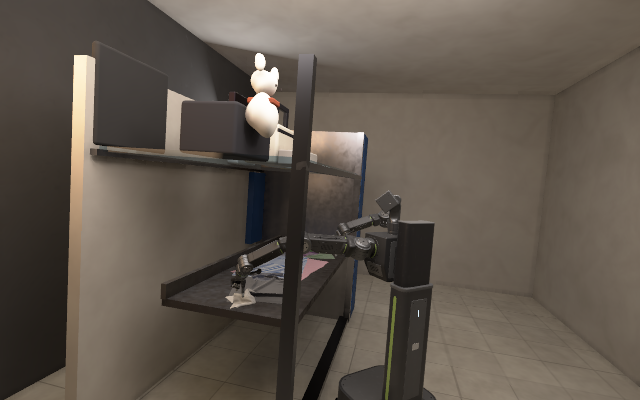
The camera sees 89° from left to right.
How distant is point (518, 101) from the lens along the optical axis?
4.371m

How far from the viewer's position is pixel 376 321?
3291 mm

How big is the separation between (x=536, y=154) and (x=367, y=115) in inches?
91.17

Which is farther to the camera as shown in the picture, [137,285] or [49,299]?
[49,299]

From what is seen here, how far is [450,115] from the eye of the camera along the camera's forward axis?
457.3 cm

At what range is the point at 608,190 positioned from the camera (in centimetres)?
302.2

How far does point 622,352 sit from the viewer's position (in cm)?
266.6

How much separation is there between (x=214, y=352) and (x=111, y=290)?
1.102m

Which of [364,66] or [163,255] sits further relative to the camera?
[364,66]

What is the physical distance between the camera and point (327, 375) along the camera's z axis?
228.3cm

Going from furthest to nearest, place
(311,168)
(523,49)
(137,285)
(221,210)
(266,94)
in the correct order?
(523,49) > (221,210) > (137,285) > (266,94) > (311,168)

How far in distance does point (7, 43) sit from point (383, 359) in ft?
10.217

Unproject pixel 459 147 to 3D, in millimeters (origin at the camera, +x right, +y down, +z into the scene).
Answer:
(1942, -731, 4564)

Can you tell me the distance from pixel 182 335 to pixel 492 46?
353.9cm

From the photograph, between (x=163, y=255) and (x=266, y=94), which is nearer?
(x=266, y=94)

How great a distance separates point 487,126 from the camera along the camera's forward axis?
14.667 feet

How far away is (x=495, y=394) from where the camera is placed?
88.24 inches

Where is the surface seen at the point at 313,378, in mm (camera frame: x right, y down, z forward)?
(-44, 1196, 2197)

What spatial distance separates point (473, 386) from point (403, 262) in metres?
1.421

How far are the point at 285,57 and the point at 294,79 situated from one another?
789 mm

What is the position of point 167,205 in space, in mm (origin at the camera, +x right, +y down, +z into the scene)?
(-958, 35, 2060)

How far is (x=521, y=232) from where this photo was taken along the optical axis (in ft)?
14.529

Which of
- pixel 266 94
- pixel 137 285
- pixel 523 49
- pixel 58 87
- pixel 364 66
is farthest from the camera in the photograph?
pixel 364 66
